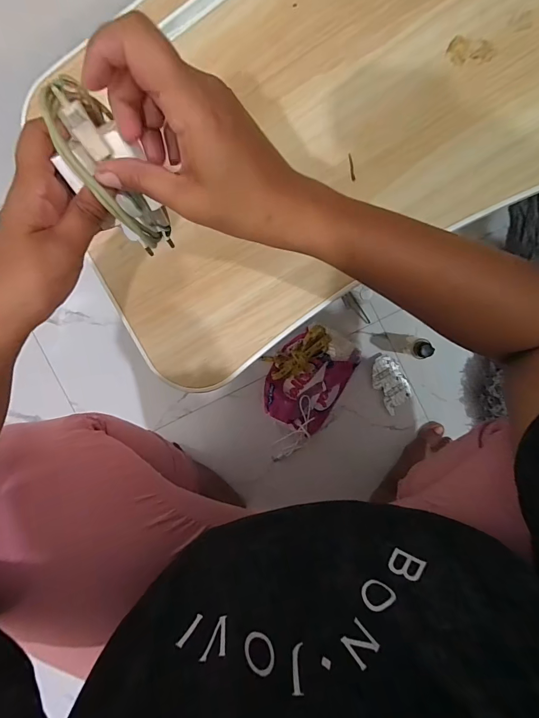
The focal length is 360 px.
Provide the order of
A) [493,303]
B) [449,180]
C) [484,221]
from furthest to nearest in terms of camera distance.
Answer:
[484,221], [449,180], [493,303]

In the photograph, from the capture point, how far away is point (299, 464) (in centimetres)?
65.9

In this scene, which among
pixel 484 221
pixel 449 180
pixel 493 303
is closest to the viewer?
pixel 493 303

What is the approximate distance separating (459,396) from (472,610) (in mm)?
449

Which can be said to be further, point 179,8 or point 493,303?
point 179,8

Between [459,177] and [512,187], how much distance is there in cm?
5.0

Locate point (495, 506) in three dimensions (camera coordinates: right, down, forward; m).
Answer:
(0.169, 0.110, 0.269)

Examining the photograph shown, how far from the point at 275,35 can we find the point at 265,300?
26.3cm

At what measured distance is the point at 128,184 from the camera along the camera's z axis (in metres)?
0.21

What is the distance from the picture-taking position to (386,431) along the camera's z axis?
0.62m

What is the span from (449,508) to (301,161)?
0.36 m

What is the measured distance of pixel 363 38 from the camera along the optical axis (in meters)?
0.35

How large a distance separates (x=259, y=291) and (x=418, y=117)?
22.8 centimetres

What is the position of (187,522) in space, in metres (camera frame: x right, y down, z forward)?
(-0.083, 0.166, 0.363)

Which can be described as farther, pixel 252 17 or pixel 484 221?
pixel 484 221

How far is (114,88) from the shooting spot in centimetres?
19.5

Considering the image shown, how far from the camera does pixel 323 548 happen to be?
0.28 m

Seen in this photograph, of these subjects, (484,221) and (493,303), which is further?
(484,221)

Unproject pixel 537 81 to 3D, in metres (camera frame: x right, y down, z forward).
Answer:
(0.246, -0.256, 0.330)

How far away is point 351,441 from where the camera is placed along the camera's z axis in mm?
633

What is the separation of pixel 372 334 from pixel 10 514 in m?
0.53

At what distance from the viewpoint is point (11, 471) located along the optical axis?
276 mm

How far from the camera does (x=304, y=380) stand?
0.63 m
